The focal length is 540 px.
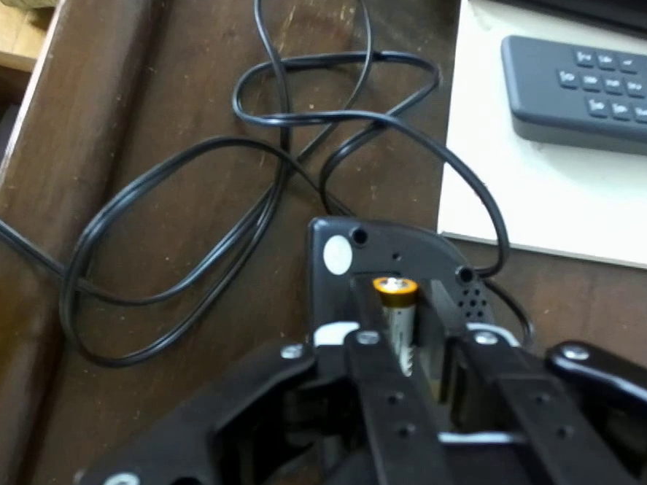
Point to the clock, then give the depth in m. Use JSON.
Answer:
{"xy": [419, 246], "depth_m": 0.191}

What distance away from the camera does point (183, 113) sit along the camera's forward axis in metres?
0.231

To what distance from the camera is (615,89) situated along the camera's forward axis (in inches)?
8.55

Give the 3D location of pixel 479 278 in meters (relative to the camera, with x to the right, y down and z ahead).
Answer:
(0.055, 0.013, 0.192)

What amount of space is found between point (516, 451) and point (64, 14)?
0.710 feet

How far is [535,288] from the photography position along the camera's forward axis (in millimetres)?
233

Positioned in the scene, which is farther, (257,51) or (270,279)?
(257,51)

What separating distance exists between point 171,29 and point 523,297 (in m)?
0.193

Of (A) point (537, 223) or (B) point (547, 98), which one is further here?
(A) point (537, 223)

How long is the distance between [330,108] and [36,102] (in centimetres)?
11.9

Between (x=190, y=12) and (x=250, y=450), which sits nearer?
(x=250, y=450)

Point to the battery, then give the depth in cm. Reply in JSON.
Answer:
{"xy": [402, 324], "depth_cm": 16.0}

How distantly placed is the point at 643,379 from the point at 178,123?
0.626 ft

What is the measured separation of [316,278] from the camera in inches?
7.24

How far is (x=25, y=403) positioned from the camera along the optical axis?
193 millimetres

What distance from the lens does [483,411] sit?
0.107m

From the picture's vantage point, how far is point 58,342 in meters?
0.203

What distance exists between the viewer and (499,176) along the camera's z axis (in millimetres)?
236

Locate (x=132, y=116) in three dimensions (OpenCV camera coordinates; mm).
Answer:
(-82, -54, 228)
